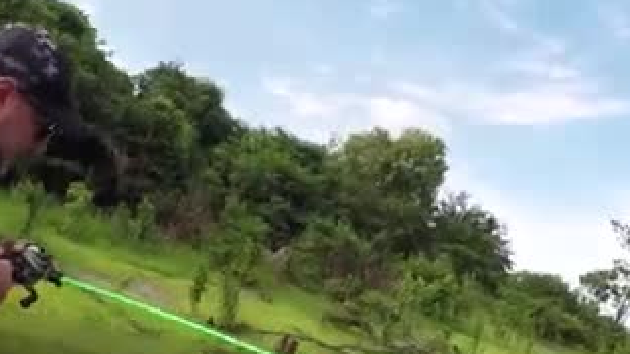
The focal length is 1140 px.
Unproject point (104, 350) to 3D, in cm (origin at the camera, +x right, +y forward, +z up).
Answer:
(-635, 3399, -525)

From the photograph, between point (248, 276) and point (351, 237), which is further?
point (351, 237)

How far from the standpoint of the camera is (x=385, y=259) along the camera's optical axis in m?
79.0

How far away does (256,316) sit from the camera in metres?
54.0

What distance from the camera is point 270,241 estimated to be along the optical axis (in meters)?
75.8

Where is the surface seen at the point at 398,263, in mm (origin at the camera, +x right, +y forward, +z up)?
(5728, 78877, -6031)

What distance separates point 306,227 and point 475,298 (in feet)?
41.5

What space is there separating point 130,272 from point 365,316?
51.0 feet

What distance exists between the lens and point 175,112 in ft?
245

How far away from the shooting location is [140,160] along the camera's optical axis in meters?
70.8

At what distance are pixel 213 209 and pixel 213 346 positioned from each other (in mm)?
27118

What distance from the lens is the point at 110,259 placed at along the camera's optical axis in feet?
181

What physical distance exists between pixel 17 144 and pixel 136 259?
54.3m

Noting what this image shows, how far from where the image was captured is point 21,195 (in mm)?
57266

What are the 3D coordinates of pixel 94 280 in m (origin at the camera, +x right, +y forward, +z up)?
(-9.34, 47.79, -4.37)

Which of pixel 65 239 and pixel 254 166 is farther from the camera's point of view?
pixel 254 166

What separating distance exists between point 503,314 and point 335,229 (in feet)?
41.9

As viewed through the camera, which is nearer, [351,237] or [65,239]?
[65,239]

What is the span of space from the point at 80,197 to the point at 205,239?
1008cm

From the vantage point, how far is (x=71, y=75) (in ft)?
14.4

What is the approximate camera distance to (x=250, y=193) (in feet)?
259
